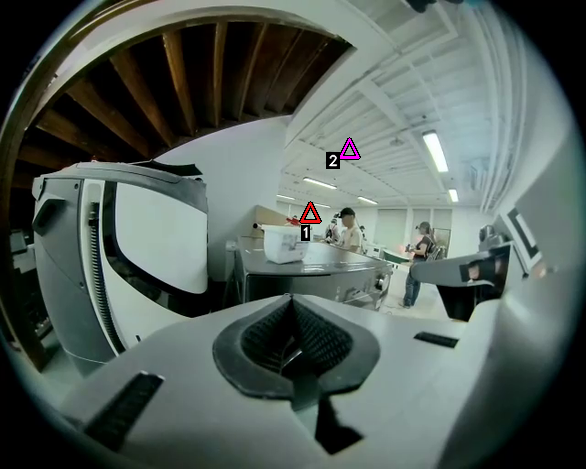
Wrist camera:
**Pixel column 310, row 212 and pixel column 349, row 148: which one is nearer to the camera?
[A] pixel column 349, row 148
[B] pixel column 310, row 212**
[A]

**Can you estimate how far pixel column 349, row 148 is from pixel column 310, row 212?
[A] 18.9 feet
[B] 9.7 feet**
[B]

